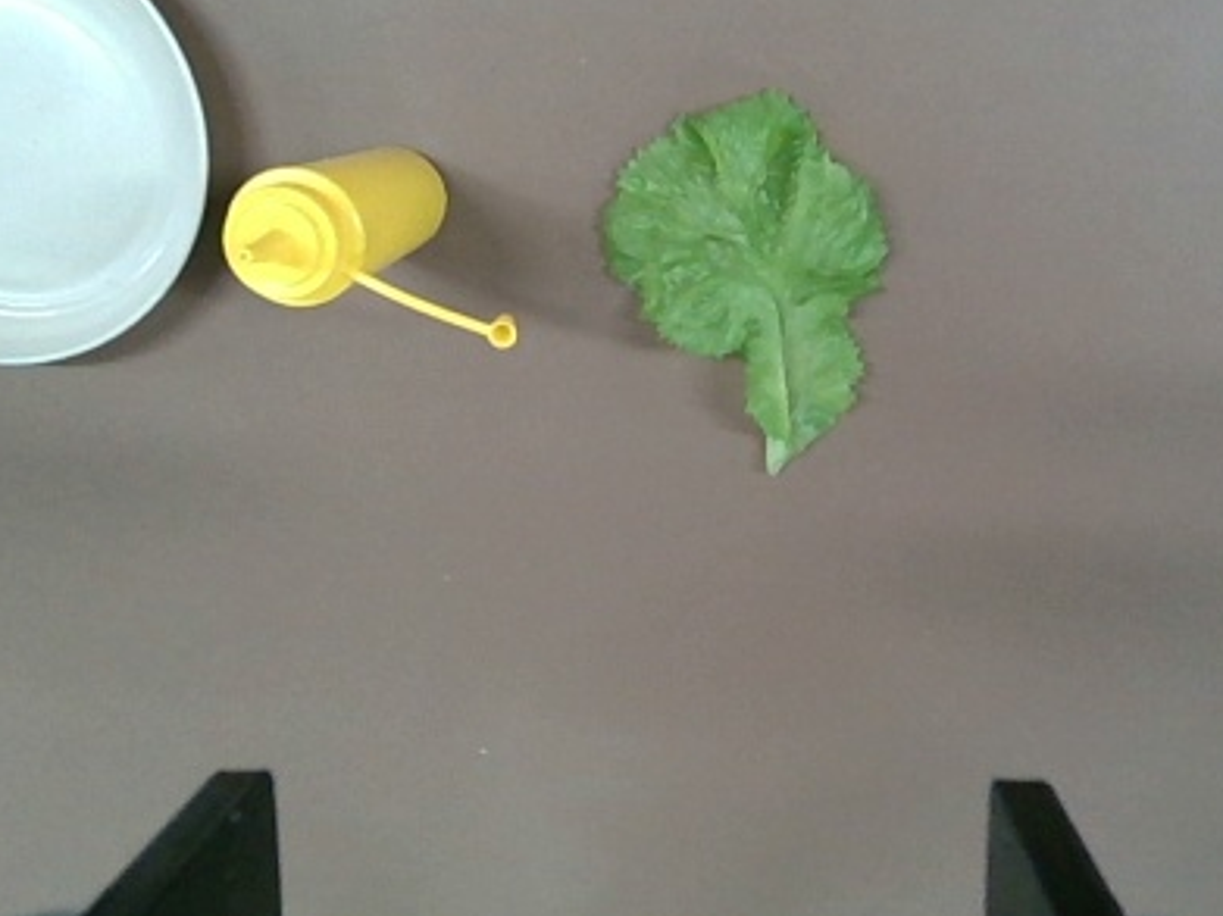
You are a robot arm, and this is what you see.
Q: How long would a straight line from the yellow squeeze bottle at pixel (311, 229) to the green lettuce leaf at pixel (749, 239) be?
(a) 0.412 meters
(b) 0.095 meters
(c) 0.198 meters
(d) 0.046 meters
A: c
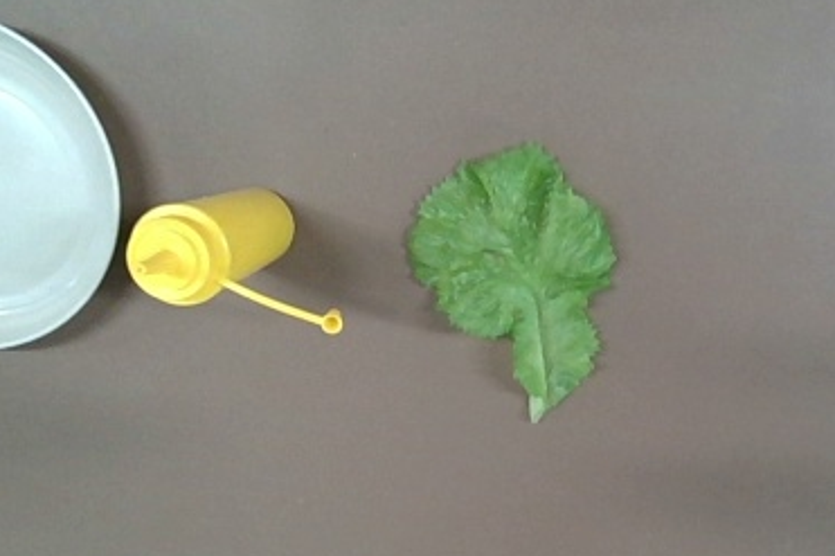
Q: How long would a straight line from the green lettuce leaf at pixel (514, 250) to the yellow squeeze bottle at pixel (190, 250) be?
(a) 0.198 meters
(b) 0.099 meters
A: a
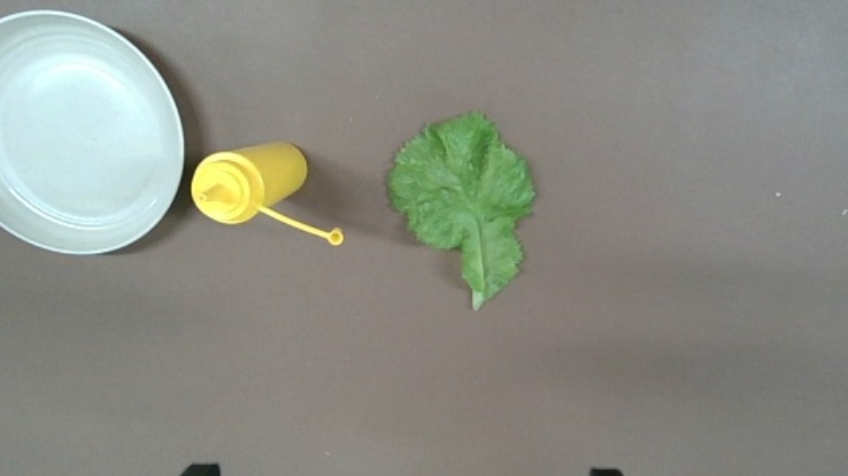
Q: How long would a straight line from the green lettuce leaf at pixel (460, 187) to the yellow squeeze bottle at pixel (234, 184) be?
(a) 0.197 meters
(b) 0.348 meters
A: a
